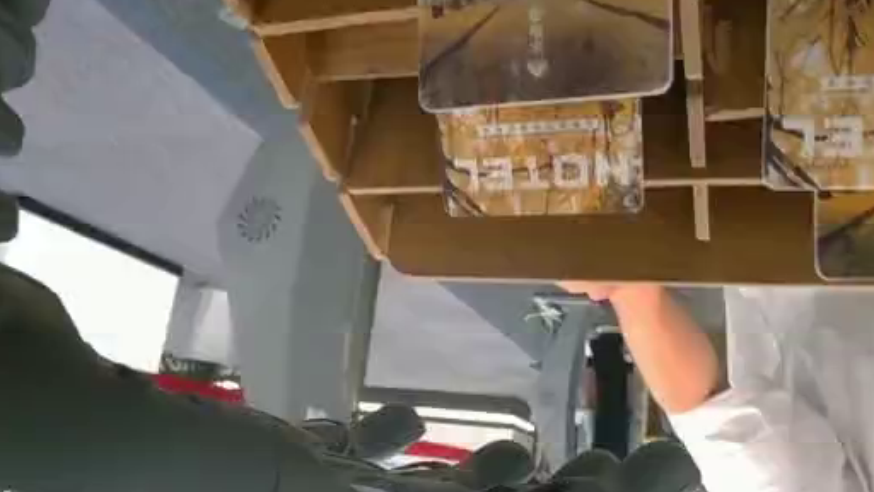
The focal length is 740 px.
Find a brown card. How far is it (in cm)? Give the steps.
Position in the image: (541, 159)
Endpoints: (445, 161), (640, 155)
Span in pixels = sqrt((640 - 445)^2 + (161 - 155)^2) = 195 px
True span ≈ 5.0 cm
Distance = focal length * true span / span in pixels = 740 * 5.0 / 195 = 19.0 cm
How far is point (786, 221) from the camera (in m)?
0.202
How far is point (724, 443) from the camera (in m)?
0.785
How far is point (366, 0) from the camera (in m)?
0.169
